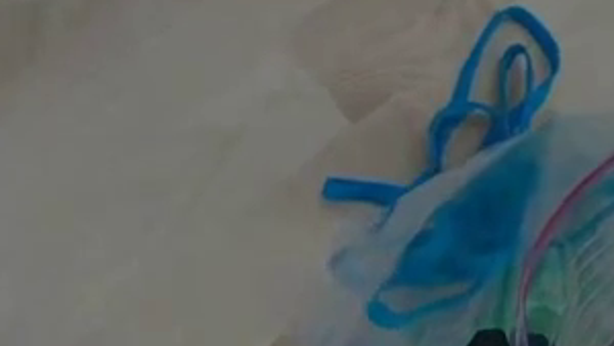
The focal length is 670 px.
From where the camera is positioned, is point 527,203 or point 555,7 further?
point 555,7

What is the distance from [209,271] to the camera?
246mm

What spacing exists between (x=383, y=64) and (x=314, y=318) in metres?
0.100

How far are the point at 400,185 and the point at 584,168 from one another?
0.243 feet

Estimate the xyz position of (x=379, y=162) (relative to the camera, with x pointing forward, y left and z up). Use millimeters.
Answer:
(254, -28, 4)

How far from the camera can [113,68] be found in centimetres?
25.7

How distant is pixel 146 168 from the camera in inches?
9.91

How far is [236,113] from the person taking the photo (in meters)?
0.256

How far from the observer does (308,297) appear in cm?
24.5

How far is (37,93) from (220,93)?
0.061 m

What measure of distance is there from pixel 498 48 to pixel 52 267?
183mm

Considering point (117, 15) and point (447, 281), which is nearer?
point (447, 281)

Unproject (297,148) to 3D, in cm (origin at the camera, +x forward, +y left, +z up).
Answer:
(25.4, 0.2, 0.9)

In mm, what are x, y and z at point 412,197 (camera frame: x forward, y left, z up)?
(251, -40, -9)

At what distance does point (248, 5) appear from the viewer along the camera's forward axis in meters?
0.263

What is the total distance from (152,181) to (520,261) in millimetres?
136

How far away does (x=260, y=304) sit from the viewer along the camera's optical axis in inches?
9.63

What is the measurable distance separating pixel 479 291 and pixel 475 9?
0.113 metres

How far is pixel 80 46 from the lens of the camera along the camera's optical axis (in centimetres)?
25.8

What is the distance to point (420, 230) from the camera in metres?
0.247

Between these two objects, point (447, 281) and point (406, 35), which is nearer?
point (447, 281)
